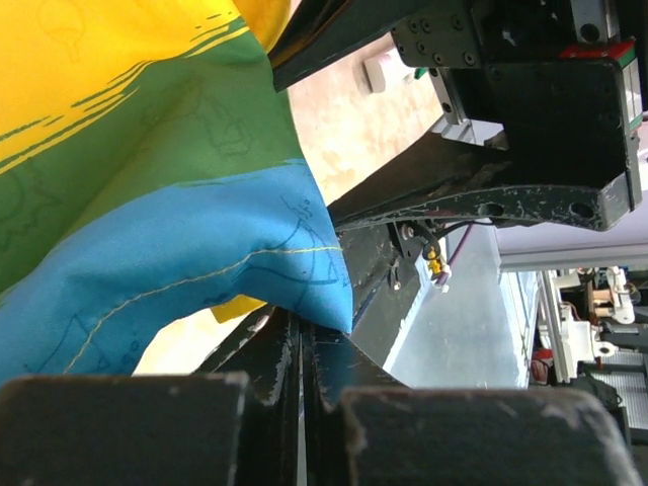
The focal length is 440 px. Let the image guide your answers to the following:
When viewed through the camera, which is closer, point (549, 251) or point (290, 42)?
point (290, 42)

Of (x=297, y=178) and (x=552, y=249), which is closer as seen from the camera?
(x=297, y=178)

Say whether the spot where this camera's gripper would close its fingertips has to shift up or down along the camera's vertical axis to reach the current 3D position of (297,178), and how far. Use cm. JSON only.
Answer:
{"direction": "up", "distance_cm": 3.5}

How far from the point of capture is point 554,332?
1.29m

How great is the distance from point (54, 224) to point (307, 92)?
0.22m

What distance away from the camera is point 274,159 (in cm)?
11.0

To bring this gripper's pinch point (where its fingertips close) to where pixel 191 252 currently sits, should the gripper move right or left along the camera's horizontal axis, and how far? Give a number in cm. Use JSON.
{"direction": "left", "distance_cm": 1.9}

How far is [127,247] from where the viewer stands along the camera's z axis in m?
0.09

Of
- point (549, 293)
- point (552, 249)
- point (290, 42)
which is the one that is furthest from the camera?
point (549, 293)

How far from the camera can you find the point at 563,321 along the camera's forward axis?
131.4 cm

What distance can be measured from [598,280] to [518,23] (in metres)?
1.35

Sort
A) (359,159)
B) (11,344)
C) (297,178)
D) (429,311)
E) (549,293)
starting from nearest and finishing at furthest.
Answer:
(11,344) → (297,178) → (359,159) → (429,311) → (549,293)

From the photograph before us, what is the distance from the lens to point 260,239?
9.1 centimetres

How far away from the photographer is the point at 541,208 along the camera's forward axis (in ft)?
0.56

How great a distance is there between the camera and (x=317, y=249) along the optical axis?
0.10 m

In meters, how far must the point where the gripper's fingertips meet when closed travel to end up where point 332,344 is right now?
0.06

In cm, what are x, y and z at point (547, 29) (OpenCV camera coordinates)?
(7.7, -7.4, 15.5)

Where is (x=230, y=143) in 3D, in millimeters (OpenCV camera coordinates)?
(-23, -25, 108)

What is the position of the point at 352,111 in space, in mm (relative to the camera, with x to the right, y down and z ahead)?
(24, -111, 370)

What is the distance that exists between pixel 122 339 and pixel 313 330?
0.142 feet

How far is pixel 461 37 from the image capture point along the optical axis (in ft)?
0.56

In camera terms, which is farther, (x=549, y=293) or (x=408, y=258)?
(x=549, y=293)

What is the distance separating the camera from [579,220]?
166 mm

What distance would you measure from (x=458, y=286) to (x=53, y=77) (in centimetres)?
50.6

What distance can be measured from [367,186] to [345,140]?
0.15 m

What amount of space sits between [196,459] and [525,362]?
1.01 m

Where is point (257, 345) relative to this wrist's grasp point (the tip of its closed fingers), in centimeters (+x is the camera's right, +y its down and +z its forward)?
(-0.7, 0.3, -5.5)
